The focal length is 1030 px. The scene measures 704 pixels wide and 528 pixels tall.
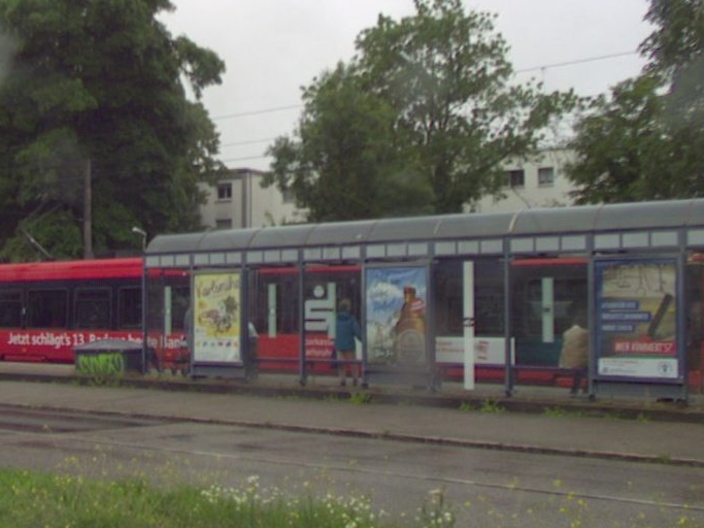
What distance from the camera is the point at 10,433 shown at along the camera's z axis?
44.9 feet

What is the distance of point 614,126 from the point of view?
62.1 metres

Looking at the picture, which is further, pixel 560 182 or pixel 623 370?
pixel 560 182

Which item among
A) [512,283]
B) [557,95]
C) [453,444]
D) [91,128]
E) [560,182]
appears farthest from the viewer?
[560,182]

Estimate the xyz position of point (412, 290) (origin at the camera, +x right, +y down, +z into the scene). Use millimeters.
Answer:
(977, 444, 18217)

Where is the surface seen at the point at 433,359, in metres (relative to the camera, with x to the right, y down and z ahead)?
(1.31, 1.58, 18.01)

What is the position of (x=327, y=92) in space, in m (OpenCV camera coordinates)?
(-1.36, -8.27, 52.05)

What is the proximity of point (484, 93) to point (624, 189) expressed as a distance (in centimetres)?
1302

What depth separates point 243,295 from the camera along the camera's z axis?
1998cm

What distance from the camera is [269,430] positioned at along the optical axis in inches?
610

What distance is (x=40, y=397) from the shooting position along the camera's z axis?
19762mm

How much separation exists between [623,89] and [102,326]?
4009 cm

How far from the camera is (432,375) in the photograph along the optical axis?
59.1 ft

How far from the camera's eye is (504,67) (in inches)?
2467

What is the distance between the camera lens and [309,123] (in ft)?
179

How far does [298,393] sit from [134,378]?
440 centimetres

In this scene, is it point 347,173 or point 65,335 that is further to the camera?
point 347,173

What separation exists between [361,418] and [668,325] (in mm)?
4623

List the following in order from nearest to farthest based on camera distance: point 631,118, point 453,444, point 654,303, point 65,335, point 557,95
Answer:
1. point 453,444
2. point 654,303
3. point 65,335
4. point 631,118
5. point 557,95

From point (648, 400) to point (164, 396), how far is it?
8.69 m

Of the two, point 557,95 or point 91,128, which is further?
point 557,95

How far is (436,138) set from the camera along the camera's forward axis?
62342mm

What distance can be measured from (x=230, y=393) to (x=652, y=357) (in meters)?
7.47
